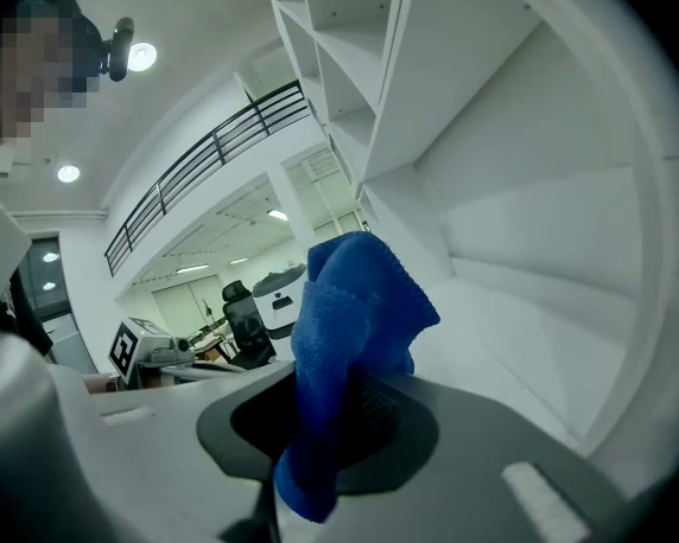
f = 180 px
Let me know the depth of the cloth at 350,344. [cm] About 8.2 cm from the camera.
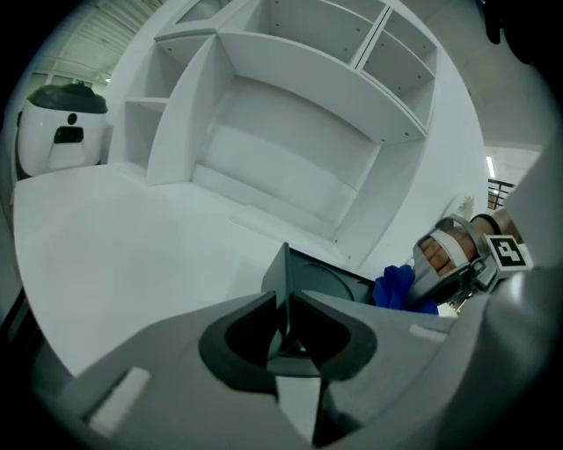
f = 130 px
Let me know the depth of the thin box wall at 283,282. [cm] About 12.7 cm from the camera.
